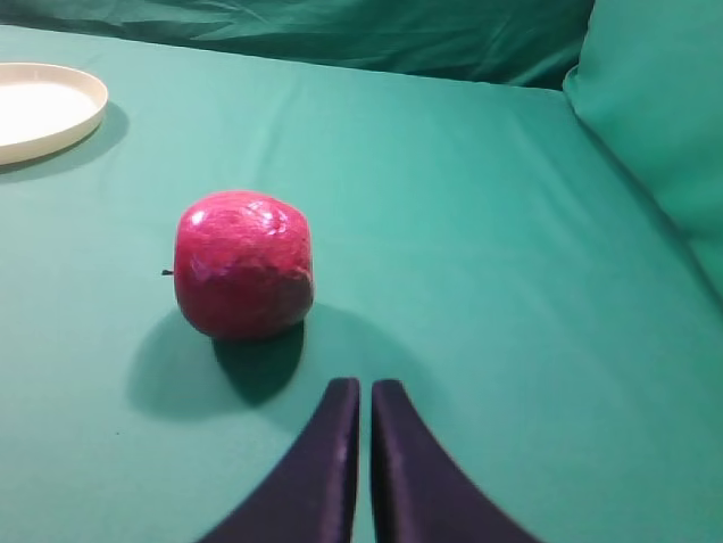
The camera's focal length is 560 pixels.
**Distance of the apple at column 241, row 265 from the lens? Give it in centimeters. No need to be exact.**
roughly 27 cm

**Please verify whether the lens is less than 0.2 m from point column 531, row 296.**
nope

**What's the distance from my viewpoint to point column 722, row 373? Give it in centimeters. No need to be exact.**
roughly 33 cm

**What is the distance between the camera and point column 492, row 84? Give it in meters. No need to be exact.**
roughly 0.66 m

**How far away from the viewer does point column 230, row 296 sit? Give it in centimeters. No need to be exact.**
roughly 27 cm

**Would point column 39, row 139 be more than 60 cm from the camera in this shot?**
nope

